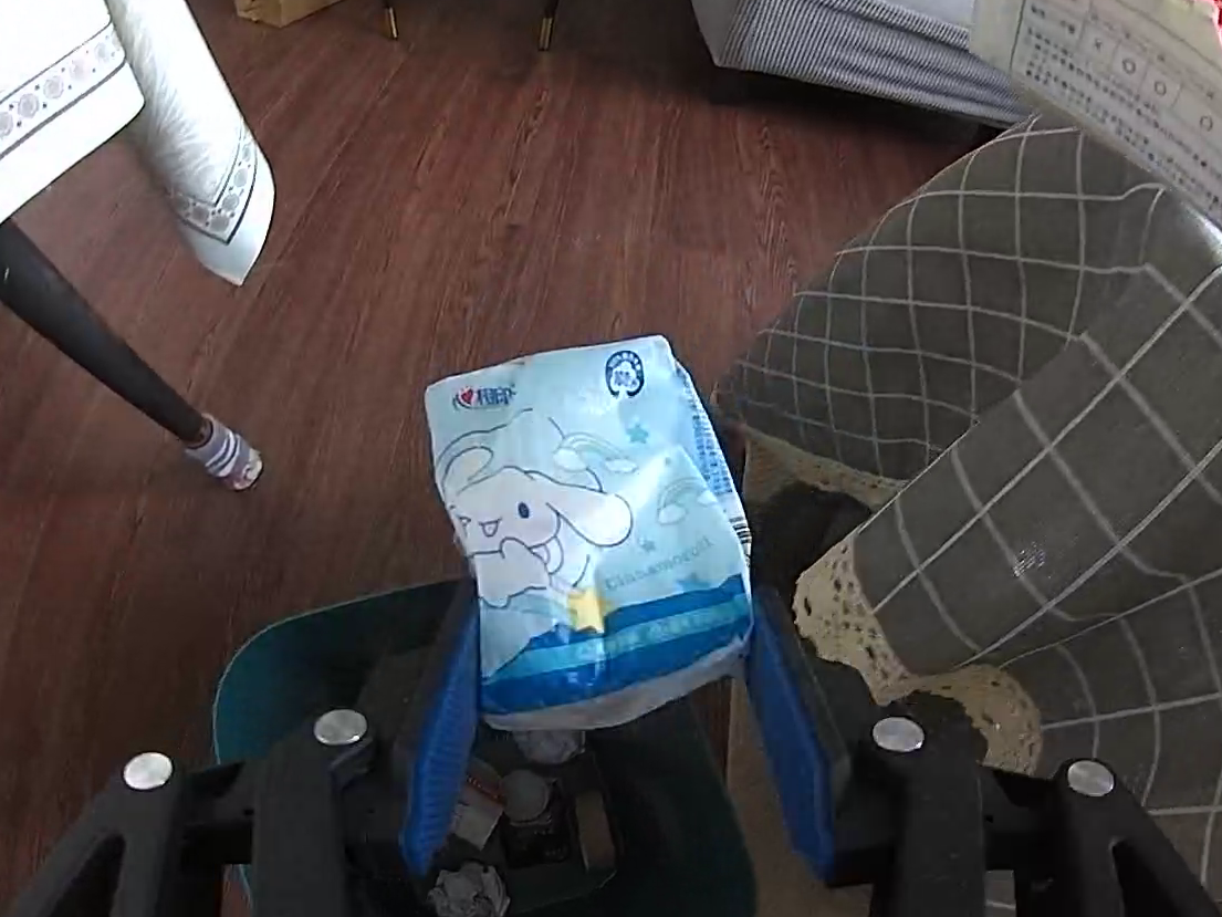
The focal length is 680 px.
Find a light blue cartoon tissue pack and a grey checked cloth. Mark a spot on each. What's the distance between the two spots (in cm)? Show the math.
Light blue cartoon tissue pack: at (581, 471), depth ~ 12.6 cm
Grey checked cloth: at (1066, 402), depth ~ 18.1 cm
Offset in the image plane ~ 15.0 cm
Depth offset = 18.1 - 12.6 = 5.5 cm
Distance = sqrt(offset in the image plane**2 + depth offset**2) = sqrt(15.0**2 + 5.5**2) = 16.0 cm
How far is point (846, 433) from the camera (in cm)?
46.2
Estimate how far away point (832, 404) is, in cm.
46.4
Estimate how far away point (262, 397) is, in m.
0.66
